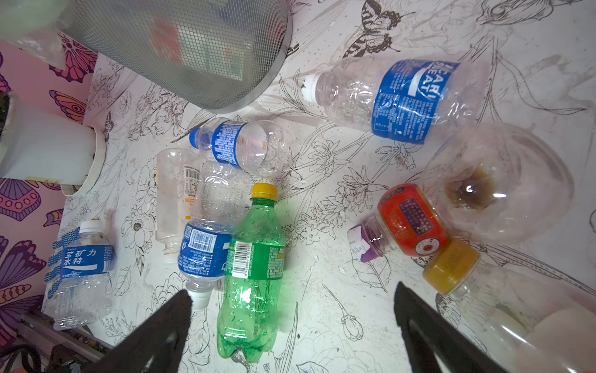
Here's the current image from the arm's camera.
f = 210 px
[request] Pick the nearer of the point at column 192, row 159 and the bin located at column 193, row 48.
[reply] the bin located at column 193, row 48
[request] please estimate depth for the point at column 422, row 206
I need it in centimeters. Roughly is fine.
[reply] 16 cm
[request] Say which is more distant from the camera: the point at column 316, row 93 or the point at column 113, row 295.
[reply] the point at column 113, row 295
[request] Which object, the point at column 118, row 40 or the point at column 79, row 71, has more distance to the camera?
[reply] the point at column 79, row 71
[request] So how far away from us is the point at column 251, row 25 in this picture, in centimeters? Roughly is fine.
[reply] 25 cm
